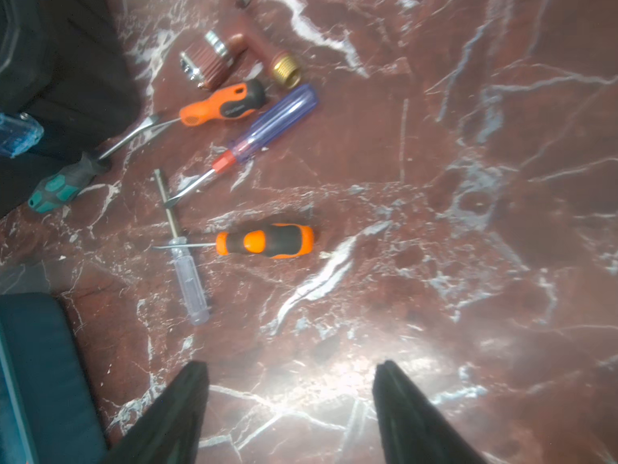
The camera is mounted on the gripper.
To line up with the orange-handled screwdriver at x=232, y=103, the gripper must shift left.
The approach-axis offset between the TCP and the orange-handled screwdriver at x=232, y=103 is 17.9 cm.
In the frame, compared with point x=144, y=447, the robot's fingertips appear higher.
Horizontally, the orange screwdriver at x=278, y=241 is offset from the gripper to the left.
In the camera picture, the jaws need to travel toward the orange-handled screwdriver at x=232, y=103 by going up.
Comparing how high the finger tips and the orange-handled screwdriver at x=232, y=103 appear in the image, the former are lower.
